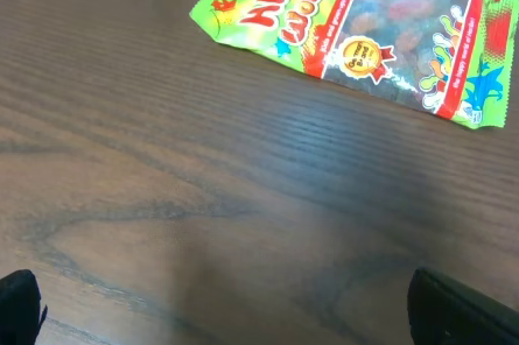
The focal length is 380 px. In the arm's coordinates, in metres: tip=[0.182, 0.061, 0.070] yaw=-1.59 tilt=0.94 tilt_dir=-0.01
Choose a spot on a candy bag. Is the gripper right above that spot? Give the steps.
Candy bag: at (391, 22)
Going straight down, the gripper lands at: (218, 331)
Error right in the picture ≈ 0.101 m
Error up in the picture ≈ 0.167 m
Picture right, in the arm's axes = (cos(yaw), sin(yaw)) = (cos(-1.59), sin(-1.59)) = (-0.019, -1.000)
Picture up, in the arm's axes = (-sin(yaw), cos(yaw)) = (1.000, -0.019)
Move = error right × picture right + error up × picture up = 0.101 × (-0.019, -1.000) + 0.167 × (1.000, -0.019) = (0.165, -0.104) m
Goal = tip + move = (0.182, 0.061) + (0.165, -0.104) = (0.347, -0.043) m
Length of the move = √(0.165² + (-0.104)²) = 0.195 m
Lined up (within 0.02 m)? 0.195 ≥ 0.02, so no
